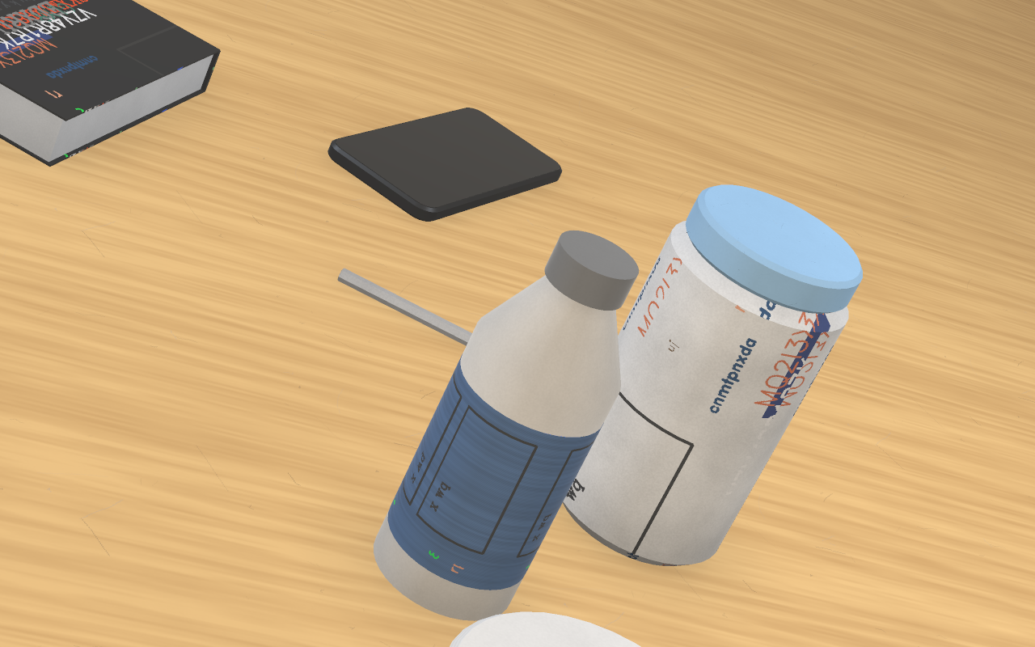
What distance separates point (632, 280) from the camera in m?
0.706

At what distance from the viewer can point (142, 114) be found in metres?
0.987

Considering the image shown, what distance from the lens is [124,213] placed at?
904mm

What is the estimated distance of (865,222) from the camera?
1.278 metres

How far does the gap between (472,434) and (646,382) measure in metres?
0.107

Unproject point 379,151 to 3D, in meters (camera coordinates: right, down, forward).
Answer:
(-0.070, -0.087, 1.049)

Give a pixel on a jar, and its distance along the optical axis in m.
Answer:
(712, 373), 0.787 m

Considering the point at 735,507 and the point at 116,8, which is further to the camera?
the point at 116,8

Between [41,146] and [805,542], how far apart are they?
37.9 cm

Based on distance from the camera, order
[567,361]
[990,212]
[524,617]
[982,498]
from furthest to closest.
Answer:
[990,212] → [982,498] → [567,361] → [524,617]

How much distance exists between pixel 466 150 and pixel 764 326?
35.4 centimetres

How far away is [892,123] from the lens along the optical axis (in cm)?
147.2

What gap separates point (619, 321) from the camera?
1016 mm

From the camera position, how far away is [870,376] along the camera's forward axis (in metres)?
1.083

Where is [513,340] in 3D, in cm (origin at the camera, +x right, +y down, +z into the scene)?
(-0.2, 0.6, 70.9)

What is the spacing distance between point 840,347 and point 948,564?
0.615ft

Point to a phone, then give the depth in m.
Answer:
(445, 162), 1.070 m

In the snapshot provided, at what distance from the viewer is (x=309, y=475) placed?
79.0 cm

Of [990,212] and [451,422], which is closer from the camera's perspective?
[451,422]
